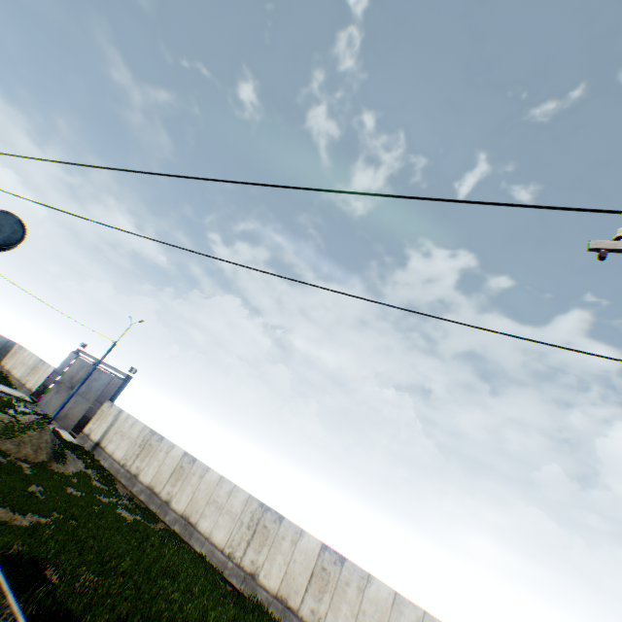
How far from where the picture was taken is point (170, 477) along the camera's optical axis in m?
20.3

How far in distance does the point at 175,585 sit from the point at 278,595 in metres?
5.16

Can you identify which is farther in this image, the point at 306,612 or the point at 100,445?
the point at 100,445

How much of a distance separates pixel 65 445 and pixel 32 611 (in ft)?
53.3

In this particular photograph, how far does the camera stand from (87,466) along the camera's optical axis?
2116cm

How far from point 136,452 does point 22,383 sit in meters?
21.4

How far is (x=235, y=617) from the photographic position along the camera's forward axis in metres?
13.0

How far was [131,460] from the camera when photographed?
2227 centimetres

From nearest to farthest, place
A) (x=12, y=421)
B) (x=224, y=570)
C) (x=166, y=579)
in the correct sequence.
(x=166, y=579) → (x=224, y=570) → (x=12, y=421)

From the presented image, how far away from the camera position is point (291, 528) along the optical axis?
16094 millimetres

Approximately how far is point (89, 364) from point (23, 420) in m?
13.8

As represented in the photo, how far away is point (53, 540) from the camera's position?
11.1 meters

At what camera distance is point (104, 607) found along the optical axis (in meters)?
9.22

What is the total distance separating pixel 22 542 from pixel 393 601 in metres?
14.1

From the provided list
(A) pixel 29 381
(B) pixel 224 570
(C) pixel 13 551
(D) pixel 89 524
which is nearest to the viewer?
(C) pixel 13 551

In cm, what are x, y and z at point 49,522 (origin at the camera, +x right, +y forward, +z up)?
(-1056, 1254, -852)

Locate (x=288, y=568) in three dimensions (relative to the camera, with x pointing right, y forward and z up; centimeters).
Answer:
(-111, 1512, -1250)

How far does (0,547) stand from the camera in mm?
9547

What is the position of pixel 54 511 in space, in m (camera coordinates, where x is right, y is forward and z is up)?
(-11.13, 13.52, -8.72)

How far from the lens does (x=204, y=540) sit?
17203 mm

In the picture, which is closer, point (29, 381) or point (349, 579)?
point (349, 579)

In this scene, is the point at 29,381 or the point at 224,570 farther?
the point at 29,381

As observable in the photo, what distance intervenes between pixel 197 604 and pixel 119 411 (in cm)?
1820
